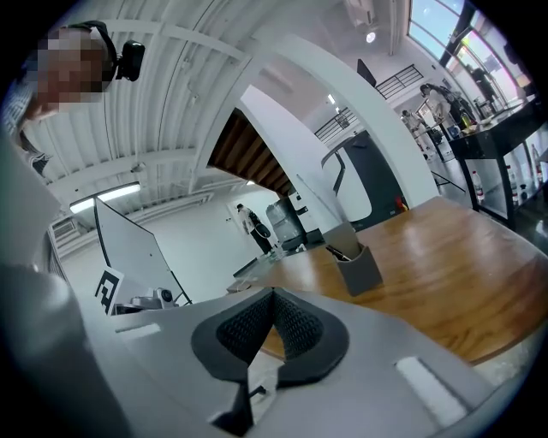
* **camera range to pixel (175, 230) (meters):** 2.74
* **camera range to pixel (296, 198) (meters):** 2.13
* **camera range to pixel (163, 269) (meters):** 1.19
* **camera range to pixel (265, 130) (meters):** 1.30
